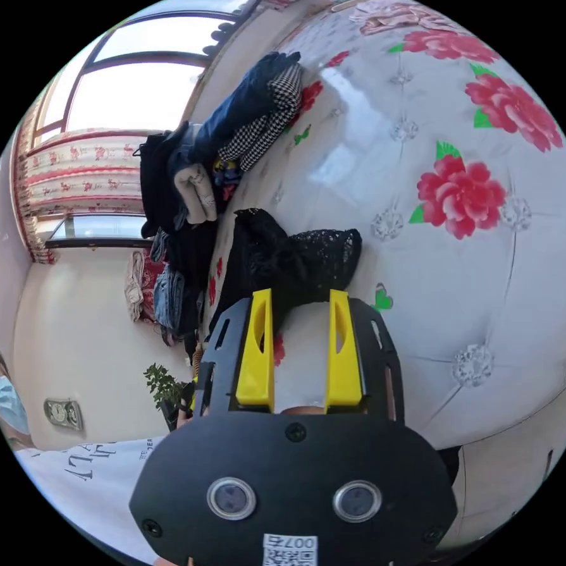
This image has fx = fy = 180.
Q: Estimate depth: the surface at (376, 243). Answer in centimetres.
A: 17.7 cm.
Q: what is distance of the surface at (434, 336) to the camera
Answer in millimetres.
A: 118 mm.
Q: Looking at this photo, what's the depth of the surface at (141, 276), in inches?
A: 56.8 in.
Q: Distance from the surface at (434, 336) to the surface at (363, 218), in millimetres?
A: 149 mm.
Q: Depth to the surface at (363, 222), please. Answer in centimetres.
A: 19.2 cm.
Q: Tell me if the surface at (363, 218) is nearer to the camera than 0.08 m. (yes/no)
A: No.
